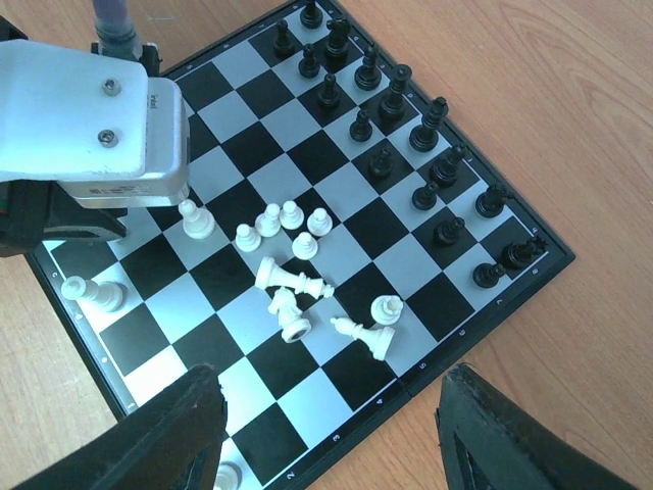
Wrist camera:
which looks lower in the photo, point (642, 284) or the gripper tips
the gripper tips
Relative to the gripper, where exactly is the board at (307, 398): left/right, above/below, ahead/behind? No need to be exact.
1 cm left, 11 cm down and 10 cm forward
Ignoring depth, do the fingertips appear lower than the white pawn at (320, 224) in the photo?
yes
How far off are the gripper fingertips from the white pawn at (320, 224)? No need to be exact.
16 cm
